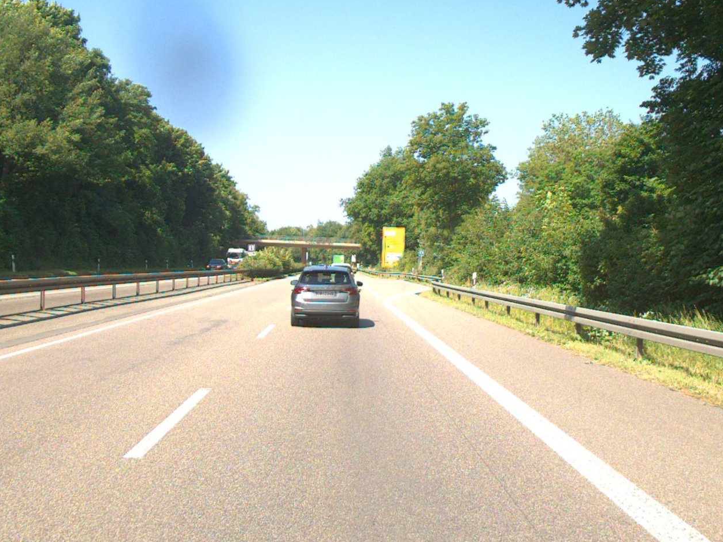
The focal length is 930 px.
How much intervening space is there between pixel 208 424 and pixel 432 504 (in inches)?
141

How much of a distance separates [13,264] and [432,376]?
53154 mm

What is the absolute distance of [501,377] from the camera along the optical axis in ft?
43.1

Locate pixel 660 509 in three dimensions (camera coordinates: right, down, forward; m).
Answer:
(1.93, 1.47, 6.05)

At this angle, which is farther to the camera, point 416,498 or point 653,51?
point 653,51

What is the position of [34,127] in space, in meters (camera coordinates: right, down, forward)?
(-22.26, -9.31, 63.36)

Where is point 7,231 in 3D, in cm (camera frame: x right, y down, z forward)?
(-2537, -267, 6676)

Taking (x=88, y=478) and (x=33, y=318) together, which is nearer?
(x=88, y=478)

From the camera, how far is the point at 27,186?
73739 mm

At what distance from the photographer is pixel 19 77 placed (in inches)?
2675

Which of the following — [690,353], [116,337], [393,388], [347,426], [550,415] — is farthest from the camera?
[116,337]

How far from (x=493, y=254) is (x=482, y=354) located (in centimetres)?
2332

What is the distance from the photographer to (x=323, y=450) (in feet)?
25.9

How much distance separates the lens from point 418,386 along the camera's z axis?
11989mm

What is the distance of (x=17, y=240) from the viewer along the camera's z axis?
67398 millimetres

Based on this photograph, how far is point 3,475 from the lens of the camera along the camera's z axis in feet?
21.7

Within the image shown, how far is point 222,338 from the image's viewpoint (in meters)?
19.3

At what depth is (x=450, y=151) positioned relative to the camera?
67.3 m

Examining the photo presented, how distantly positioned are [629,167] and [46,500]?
198 feet

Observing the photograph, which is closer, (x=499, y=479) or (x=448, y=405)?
(x=499, y=479)

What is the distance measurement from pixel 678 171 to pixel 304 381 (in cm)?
892

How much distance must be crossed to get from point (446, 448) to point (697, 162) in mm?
10158

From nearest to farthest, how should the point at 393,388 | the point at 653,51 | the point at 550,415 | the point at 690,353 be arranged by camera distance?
the point at 550,415 < the point at 393,388 < the point at 690,353 < the point at 653,51
